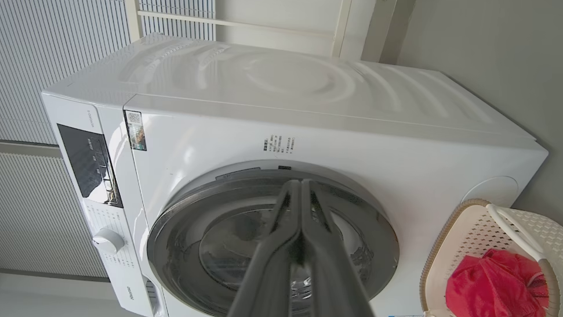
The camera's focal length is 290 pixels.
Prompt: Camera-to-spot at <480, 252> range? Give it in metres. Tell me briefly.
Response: About 0.484 metres.

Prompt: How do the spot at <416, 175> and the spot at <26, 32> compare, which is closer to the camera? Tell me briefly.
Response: The spot at <416, 175> is nearer.

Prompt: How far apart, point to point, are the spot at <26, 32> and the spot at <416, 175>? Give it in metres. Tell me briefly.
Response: 1.543 metres

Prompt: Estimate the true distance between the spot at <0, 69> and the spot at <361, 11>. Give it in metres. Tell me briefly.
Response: About 1.562 metres apart.

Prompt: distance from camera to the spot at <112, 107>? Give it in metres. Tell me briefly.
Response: Maybe 0.387 metres.

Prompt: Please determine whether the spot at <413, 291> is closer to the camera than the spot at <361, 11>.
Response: yes

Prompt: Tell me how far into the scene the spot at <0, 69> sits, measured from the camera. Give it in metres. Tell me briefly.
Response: Somewhere near 1.207 metres.

